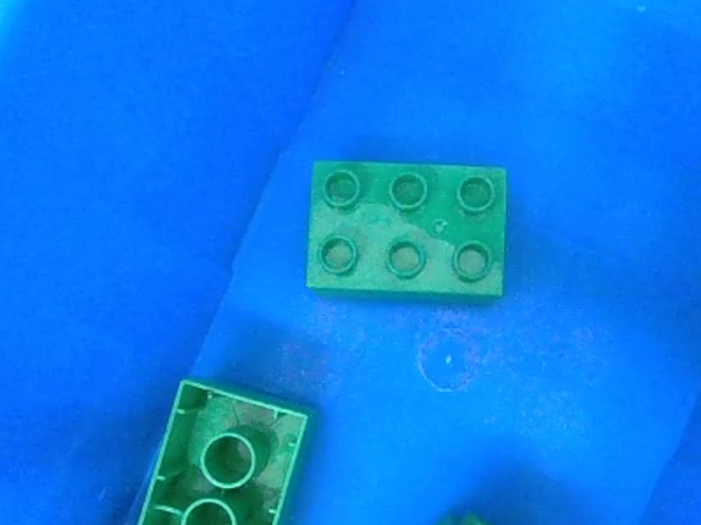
Q1. A person stands in front of the camera, facing it. Which of their hands, right or left, is farther from the blue bin near <88, 100>? Format: JSON
A1. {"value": "left"}

Q2. Which side edge of the image is the green lego near <225, 469> not nearer to than the green brick near <397, 229>, left or right? Format: JSON
A2. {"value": "right"}

Q3. If this image were rotated 180 degrees, on which side of the green lego near <225, 469> would the green brick near <397, 229> be, left or right? Format: JSON
A3. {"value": "left"}

